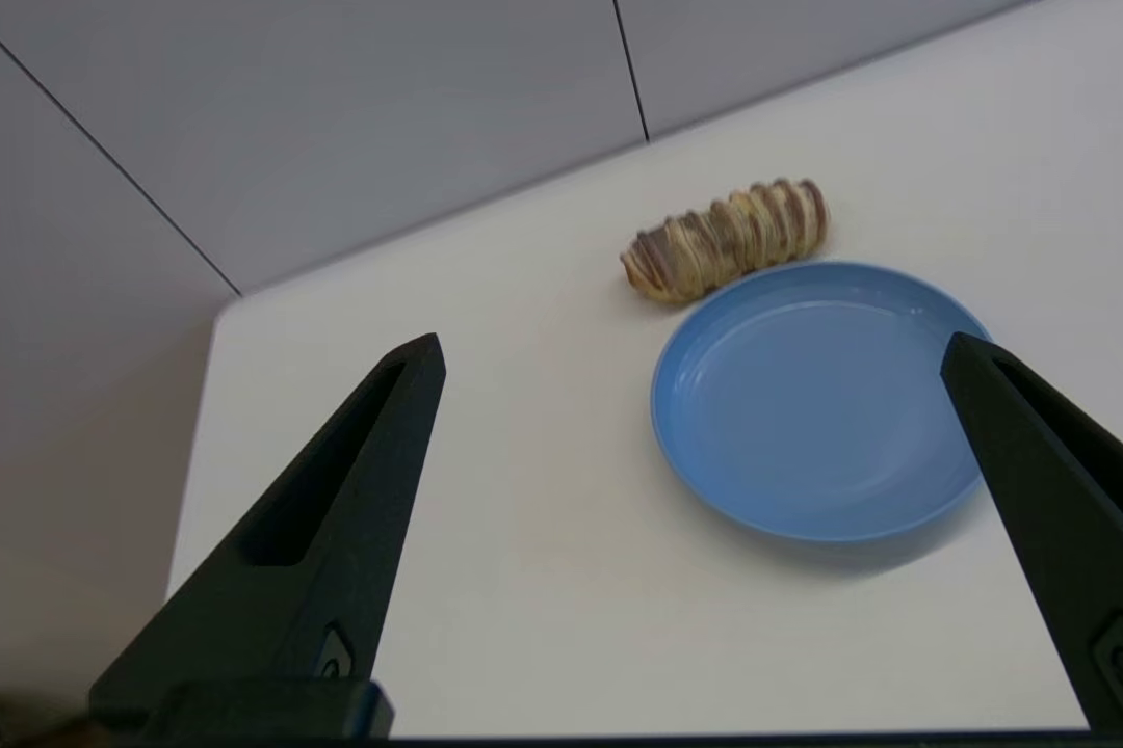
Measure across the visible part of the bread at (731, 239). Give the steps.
Physical span ≈ 15.1 cm
Endpoints: (628, 280), (826, 202)
Span in pixels = √((826 − 628)² + (280 − 202)²) = 213 px
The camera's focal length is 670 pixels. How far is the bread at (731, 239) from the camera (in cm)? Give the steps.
Distance = focal length × physical span / span in pixels = 670 × 15.1 / 213 = 47.5 cm
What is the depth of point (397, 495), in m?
0.097
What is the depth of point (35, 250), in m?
0.523
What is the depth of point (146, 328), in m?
0.598
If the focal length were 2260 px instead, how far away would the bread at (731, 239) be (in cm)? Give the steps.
Distance = focal length × physical span / span in pixels = 2260 × 15.1 / 213 = 160.2 cm
